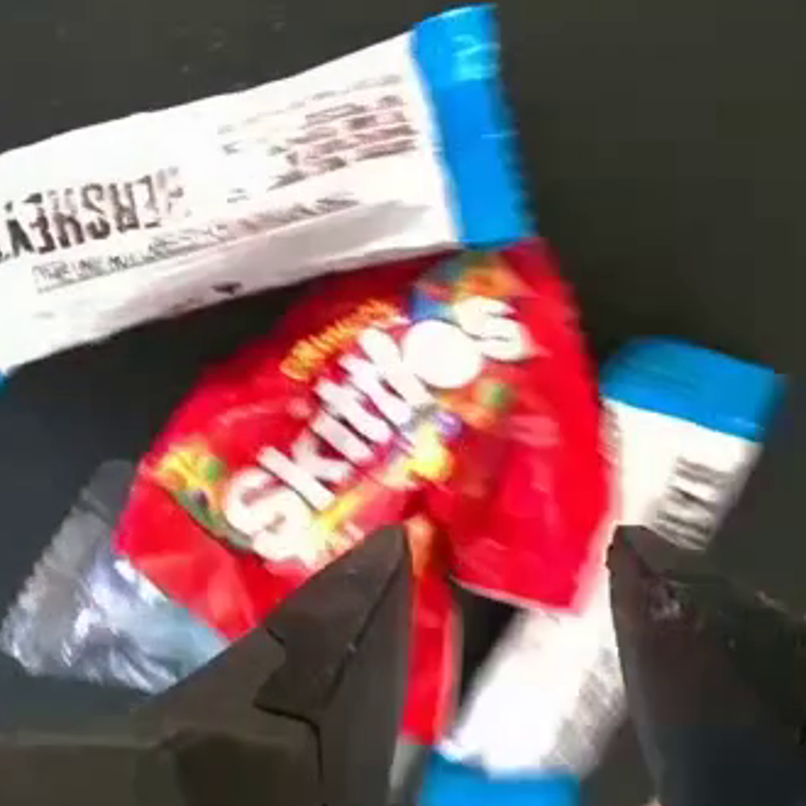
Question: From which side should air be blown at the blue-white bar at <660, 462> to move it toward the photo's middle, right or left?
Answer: Right.

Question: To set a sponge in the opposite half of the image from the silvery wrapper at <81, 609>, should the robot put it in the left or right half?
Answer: Right.

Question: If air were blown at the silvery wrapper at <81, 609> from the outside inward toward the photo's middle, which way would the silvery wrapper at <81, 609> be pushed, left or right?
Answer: Right.

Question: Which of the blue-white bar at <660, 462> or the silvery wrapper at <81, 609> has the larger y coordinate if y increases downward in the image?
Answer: The silvery wrapper.

